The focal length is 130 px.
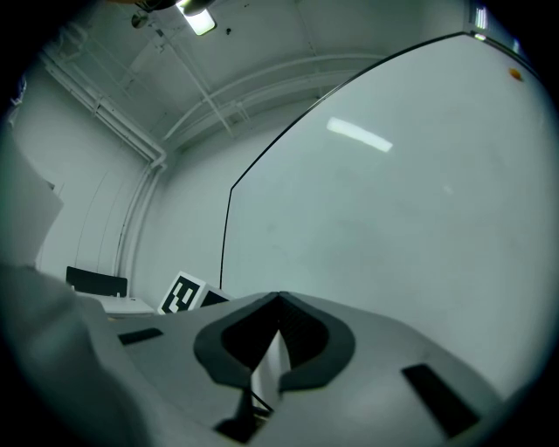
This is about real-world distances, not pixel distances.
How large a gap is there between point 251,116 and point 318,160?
7.034ft

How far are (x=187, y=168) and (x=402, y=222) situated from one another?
2.389 metres

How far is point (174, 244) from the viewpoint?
3.989 feet

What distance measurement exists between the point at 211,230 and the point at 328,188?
1126 millimetres

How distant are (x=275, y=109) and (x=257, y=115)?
291mm

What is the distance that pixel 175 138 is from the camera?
1.626 meters

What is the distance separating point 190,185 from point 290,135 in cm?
162.0

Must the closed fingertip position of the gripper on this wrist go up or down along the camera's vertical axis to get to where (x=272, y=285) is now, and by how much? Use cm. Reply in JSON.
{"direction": "down", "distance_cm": 8.5}

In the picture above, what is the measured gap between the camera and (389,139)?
15.3 cm

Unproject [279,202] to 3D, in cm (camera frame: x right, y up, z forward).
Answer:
(-0.4, 5.8, 33.7)

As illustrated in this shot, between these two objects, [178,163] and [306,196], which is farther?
[178,163]

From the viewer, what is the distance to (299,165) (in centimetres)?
30.9

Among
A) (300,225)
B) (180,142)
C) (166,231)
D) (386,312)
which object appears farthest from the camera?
(180,142)

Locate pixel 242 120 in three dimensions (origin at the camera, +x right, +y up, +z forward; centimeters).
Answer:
(-60.5, 165.9, 173.0)

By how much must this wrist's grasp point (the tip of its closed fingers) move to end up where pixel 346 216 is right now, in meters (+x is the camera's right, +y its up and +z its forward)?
(0.110, 0.066, 0.087)

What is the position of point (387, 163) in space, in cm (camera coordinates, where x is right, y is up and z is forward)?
(15.9, 9.0, 15.4)

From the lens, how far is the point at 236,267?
0.445m

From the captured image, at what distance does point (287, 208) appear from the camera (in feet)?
0.999

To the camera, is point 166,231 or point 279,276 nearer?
point 279,276

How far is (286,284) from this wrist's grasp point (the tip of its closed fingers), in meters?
0.164

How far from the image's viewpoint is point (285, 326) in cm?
9.1

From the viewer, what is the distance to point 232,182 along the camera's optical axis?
1224mm

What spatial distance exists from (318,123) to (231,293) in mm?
605

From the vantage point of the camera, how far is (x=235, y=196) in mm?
628

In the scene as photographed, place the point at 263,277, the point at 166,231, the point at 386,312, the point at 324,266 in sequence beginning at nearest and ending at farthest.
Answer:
the point at 386,312
the point at 324,266
the point at 263,277
the point at 166,231

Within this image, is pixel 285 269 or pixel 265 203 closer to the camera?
pixel 285 269

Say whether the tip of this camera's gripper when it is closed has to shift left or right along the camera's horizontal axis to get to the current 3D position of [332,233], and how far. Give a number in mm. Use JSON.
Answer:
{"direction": "right", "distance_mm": 91}
